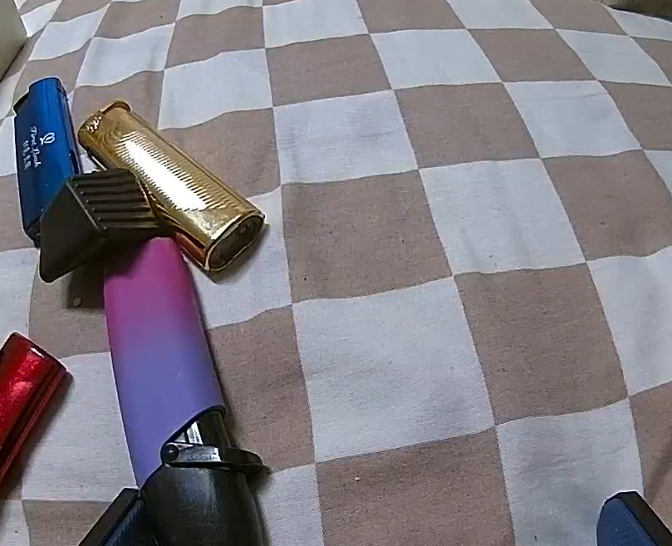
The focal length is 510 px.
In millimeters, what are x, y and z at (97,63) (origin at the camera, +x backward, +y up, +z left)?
(-174, 84, 94)

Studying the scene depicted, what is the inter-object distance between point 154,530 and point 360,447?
45 millimetres

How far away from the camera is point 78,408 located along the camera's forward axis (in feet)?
0.34

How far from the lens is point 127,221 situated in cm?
11.4

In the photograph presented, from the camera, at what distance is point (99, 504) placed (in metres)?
0.09

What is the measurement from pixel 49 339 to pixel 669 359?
152 mm

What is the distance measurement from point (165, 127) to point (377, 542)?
130mm

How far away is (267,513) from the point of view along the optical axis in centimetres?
9.0

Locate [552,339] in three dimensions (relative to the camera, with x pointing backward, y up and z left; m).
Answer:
(-0.107, -0.014, -0.048)

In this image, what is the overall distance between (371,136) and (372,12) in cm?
7.3

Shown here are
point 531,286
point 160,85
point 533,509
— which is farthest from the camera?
point 160,85

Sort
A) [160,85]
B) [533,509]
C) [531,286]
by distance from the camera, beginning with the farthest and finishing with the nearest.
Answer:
1. [160,85]
2. [531,286]
3. [533,509]

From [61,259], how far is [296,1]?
0.458ft

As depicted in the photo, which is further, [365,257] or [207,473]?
[365,257]

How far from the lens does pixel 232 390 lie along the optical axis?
10.4 cm

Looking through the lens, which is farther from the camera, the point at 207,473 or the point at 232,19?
the point at 232,19

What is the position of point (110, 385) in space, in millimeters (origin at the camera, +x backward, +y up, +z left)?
(-106, -24, 52)

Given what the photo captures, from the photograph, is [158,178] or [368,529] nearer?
[368,529]

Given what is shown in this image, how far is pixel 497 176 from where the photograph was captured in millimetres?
132

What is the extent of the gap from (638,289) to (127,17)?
21.9cm

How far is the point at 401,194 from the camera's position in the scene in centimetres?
13.0

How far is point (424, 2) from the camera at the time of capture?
0.18 meters

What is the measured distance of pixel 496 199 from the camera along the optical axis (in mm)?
128
